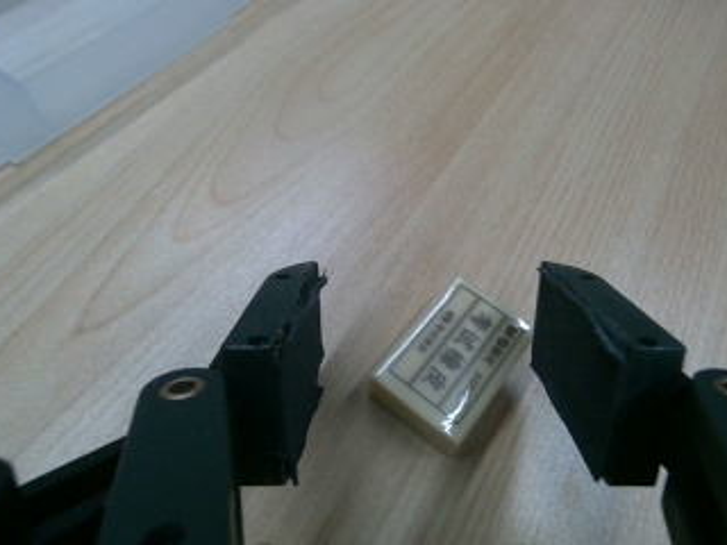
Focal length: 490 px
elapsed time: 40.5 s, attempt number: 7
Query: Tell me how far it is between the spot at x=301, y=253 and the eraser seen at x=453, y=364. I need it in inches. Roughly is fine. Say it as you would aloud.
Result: two inches
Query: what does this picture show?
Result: a small cream-coloured eraser in shiny wrapping sits on a wood-grain table between the two dark jaws of a gripper.
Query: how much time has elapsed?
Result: 40.5 s
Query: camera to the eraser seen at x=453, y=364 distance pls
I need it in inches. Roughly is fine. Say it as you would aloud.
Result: four inches
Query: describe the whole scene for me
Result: two black gripper jaws reach in from the bottom of the view, open on either side of a small pale block with chinese characters printed on its top. it rests on a light wood-grain surface. part of a translucent plastic object, maybe a tray or bin, shows in the top left corner.
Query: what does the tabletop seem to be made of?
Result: it looks like light wood or a wood-look laminate.
